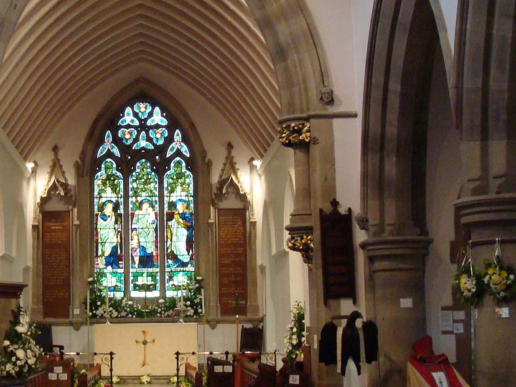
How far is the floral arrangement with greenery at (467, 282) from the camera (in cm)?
697.7
